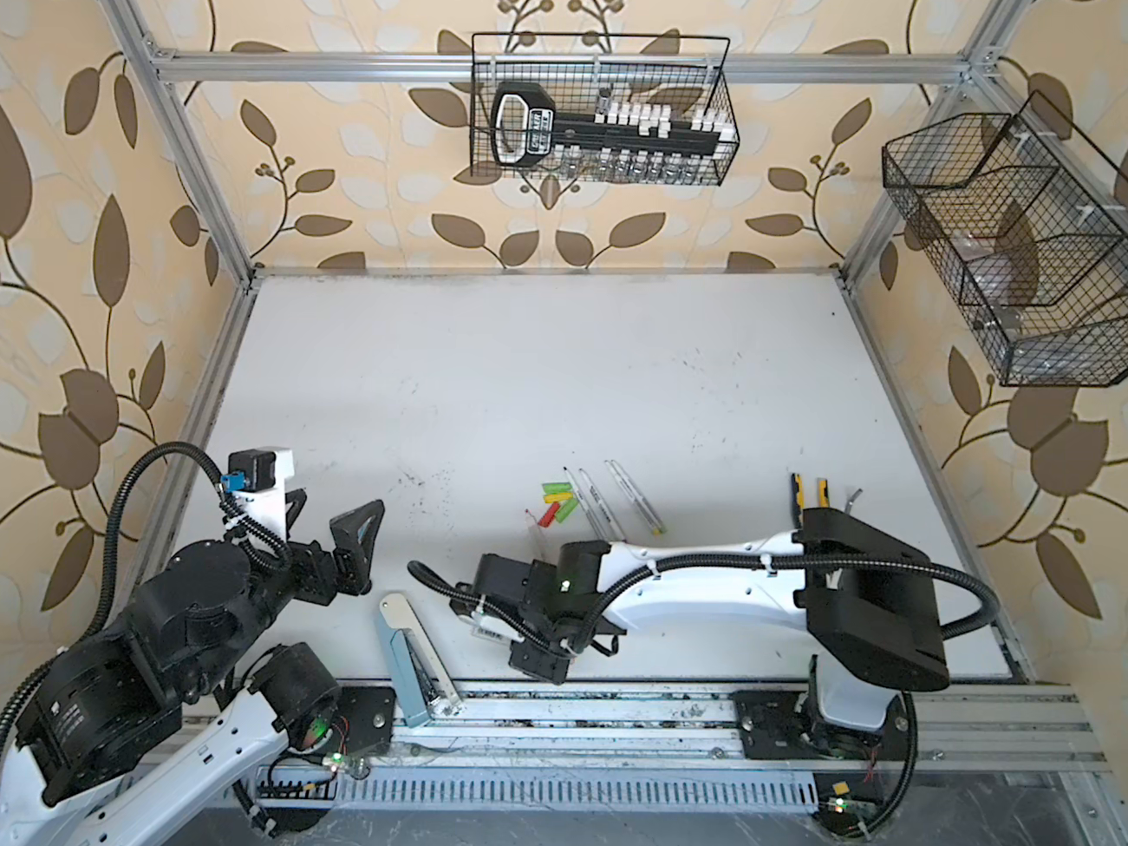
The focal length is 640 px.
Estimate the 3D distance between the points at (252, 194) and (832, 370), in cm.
107.0
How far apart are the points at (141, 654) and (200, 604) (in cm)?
9.5
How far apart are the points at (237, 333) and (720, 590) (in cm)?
99.0
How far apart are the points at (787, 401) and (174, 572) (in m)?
0.918
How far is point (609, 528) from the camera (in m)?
0.906
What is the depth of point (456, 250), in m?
1.242
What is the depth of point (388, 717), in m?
0.754
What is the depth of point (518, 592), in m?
0.624
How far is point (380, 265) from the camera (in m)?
1.283
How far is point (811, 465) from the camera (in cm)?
96.7
